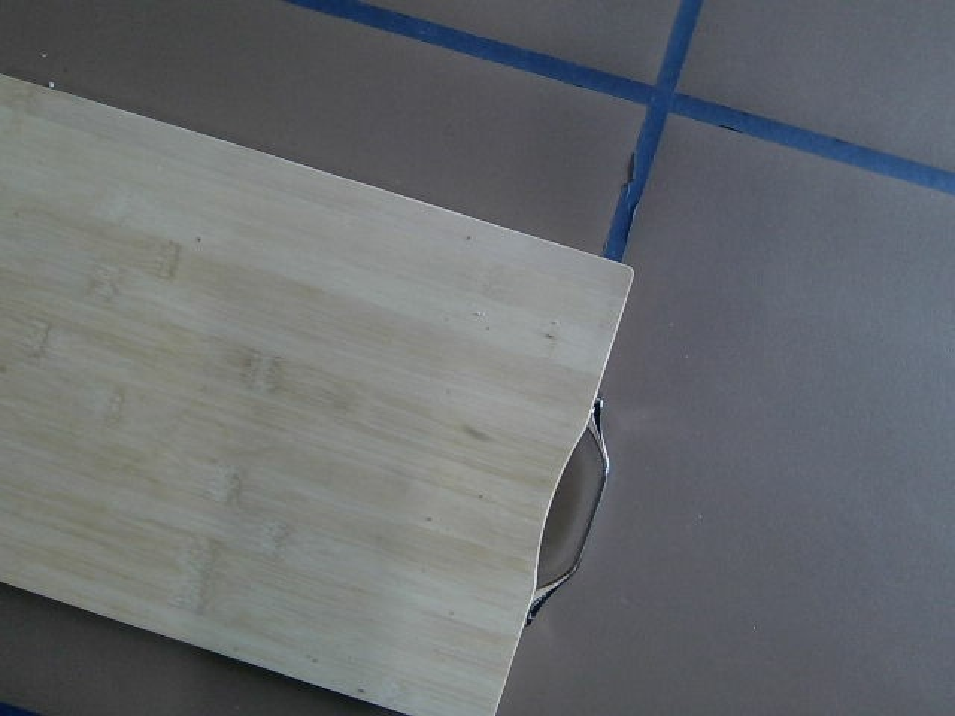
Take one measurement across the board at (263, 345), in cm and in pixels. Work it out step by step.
Real size ≈ 24.3 cm
Edge pixels: (174, 637), (318, 170)
Size in the image = √((318 − 174)² + (637 − 170)²) = 489 px
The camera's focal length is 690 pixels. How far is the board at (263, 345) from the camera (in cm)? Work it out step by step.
Depth = focal length × real size ÷ size in the image = 690 × 24.3 ÷ 489 = 34.3 cm
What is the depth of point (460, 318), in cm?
33.7
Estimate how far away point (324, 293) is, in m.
0.339
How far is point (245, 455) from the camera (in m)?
0.340
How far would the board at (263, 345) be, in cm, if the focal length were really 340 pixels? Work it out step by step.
Depth = focal length × real size ÷ size in the image = 340 × 24.3 ÷ 489 = 16.9 cm
